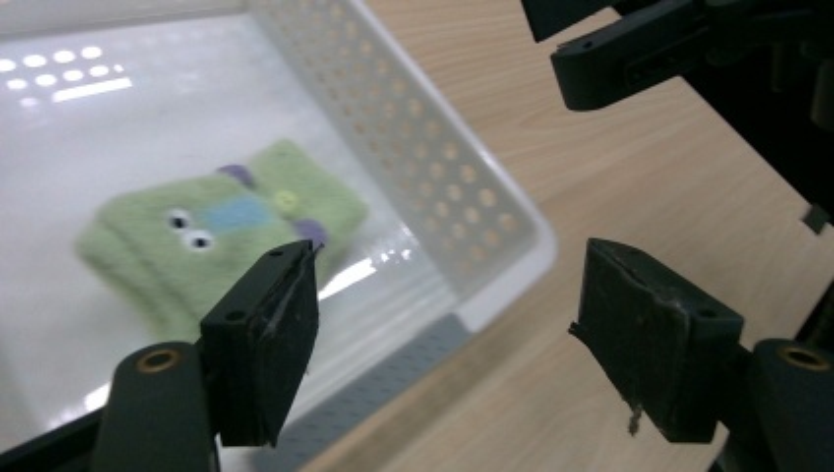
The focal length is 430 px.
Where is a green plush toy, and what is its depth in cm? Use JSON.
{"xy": [176, 238], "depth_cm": 16.5}
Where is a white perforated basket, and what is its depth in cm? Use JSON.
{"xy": [154, 87], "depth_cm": 25.5}
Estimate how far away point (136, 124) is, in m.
0.24
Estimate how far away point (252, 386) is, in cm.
6.9
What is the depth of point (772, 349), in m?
0.06
